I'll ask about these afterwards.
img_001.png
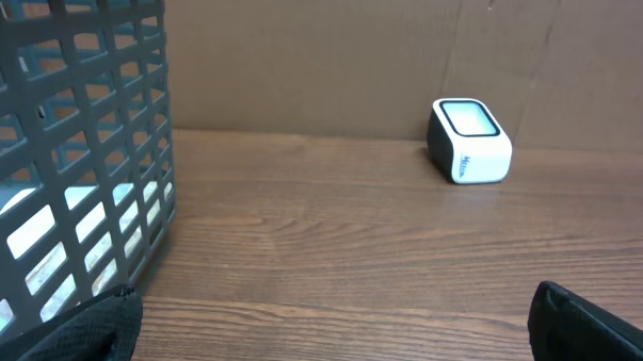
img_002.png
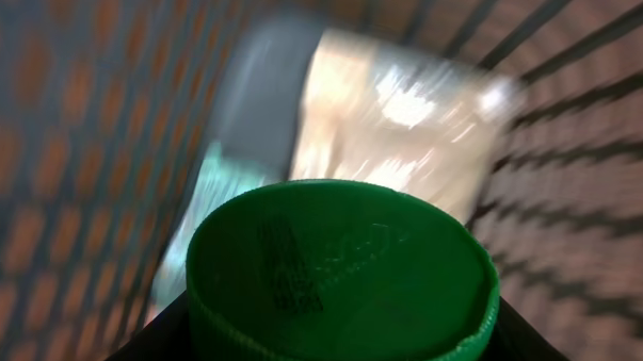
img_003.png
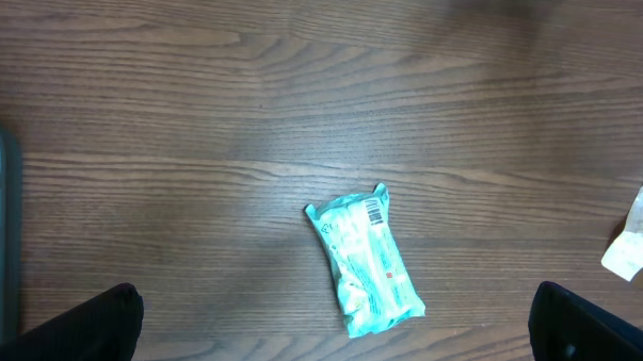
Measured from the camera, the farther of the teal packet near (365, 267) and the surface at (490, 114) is the surface at (490, 114).
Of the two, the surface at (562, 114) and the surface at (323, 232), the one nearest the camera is the surface at (323, 232).
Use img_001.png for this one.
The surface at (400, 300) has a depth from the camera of 30.8 centimetres.
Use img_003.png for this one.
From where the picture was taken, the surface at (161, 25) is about 31.8 centimetres away.
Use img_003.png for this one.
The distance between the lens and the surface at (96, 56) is 30.6 centimetres.
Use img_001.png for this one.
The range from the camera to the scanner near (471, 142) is 46.8 centimetres.
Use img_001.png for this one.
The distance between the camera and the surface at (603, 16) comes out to 51.3 centimetres.
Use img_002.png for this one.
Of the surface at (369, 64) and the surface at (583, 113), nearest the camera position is the surface at (583, 113).
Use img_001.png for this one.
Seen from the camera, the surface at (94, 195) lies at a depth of 20.1 centimetres.
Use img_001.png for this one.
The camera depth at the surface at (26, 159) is 14.7 centimetres.
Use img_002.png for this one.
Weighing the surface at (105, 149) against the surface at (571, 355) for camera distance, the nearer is the surface at (571, 355).
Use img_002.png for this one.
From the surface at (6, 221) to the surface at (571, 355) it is 25.2 centimetres.
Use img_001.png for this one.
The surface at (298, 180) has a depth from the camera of 48.5 centimetres.
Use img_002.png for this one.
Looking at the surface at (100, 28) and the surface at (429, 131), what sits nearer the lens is the surface at (100, 28).
